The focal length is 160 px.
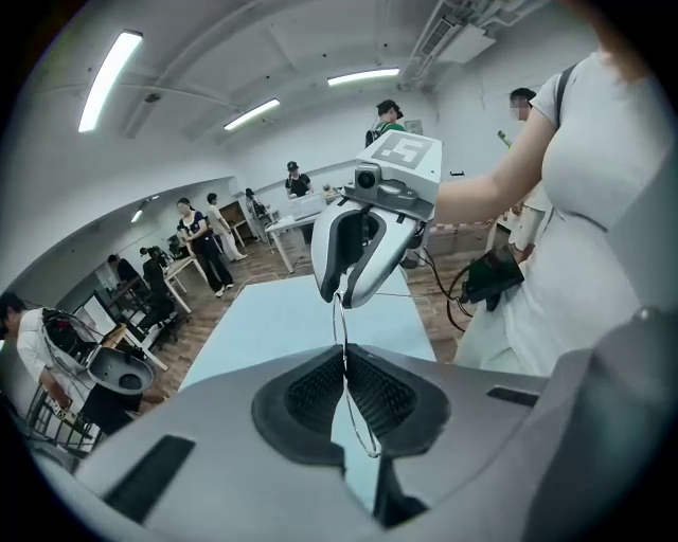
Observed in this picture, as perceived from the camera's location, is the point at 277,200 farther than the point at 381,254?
Yes

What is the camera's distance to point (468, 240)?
6.691 feet

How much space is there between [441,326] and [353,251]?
138.3 centimetres

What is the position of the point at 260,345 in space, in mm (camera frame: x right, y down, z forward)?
(-266, 253, 457)

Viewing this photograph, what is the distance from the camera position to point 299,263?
2.48 m

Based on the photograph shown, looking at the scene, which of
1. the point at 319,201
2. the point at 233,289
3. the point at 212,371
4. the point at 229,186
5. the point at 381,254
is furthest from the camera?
the point at 229,186

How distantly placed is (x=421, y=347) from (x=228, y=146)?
546.6cm

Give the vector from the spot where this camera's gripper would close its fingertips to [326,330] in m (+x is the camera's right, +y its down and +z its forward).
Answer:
(-0.054, 0.140, 0.361)

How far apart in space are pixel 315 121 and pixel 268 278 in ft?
12.26

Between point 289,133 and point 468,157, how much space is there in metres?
4.00

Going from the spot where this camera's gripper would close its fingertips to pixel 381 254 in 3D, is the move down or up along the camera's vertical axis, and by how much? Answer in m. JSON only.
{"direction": "up", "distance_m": 0.064}

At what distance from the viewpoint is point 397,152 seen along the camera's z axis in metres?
0.14

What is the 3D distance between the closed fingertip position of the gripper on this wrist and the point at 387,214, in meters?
0.12

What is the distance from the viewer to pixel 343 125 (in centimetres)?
303.2

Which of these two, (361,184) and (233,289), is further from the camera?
(233,289)

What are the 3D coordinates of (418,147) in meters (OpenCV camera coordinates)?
(0.079, -0.123, 0.131)

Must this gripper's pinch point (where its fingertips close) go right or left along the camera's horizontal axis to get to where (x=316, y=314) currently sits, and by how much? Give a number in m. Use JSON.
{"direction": "left", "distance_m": 0.096}

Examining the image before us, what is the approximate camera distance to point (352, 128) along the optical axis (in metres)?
3.07

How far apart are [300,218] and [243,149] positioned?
3.56 m

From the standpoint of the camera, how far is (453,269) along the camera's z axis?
5.417ft

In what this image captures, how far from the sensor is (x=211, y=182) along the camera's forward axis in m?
3.25

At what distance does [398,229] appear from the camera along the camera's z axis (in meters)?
0.14

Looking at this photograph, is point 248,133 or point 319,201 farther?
point 248,133

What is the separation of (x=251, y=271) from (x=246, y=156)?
321.9 cm

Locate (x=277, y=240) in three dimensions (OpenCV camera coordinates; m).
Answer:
(-0.822, -0.347, 1.930)

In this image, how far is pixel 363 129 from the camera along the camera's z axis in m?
3.08

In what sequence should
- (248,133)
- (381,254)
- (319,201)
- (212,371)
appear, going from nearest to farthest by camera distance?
(381,254) < (212,371) < (319,201) < (248,133)
